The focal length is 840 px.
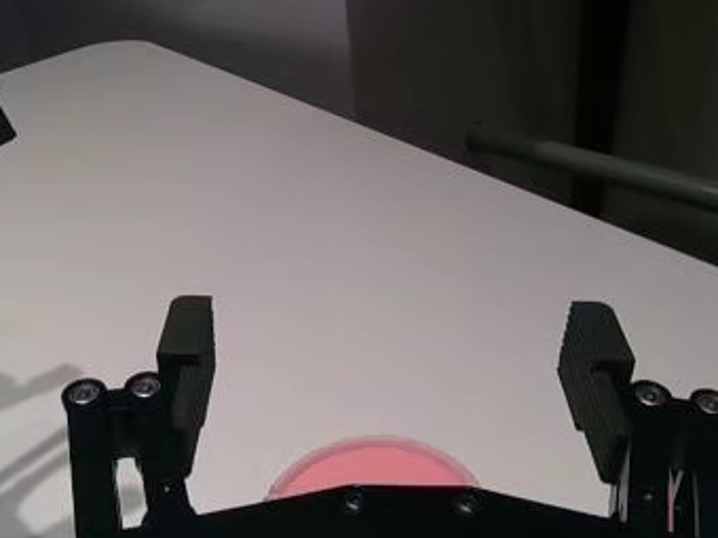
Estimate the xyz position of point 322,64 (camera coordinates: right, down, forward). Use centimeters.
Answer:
(-2.8, -15.4, 61.6)

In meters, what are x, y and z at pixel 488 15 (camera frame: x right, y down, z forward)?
(0.115, -0.225, 0.729)

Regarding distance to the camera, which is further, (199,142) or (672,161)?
(672,161)

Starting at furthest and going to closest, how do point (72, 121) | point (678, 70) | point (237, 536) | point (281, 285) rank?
point (678, 70), point (72, 121), point (281, 285), point (237, 536)

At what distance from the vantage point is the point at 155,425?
146mm

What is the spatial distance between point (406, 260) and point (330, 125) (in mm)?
164

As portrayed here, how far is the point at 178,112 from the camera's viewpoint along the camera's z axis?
0.569 meters

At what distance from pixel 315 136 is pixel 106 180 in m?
0.132

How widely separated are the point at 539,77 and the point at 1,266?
1.946ft

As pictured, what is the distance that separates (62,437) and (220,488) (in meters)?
0.071

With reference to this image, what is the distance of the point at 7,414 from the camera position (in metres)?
0.334

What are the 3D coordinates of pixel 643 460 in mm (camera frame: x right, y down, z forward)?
(48, 32, 143)

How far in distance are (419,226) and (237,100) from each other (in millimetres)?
212

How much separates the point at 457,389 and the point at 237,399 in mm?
87

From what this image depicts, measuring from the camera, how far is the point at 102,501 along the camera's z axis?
130mm

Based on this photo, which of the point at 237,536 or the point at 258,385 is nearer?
the point at 237,536

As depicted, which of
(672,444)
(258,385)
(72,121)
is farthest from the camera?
(72,121)

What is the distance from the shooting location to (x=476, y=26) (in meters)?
0.715

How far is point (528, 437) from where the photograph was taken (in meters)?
0.309

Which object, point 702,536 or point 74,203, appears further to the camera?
point 74,203

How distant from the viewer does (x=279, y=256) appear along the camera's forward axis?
1.366 ft

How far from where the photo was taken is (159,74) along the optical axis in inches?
24.86

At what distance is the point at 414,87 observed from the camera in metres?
0.670
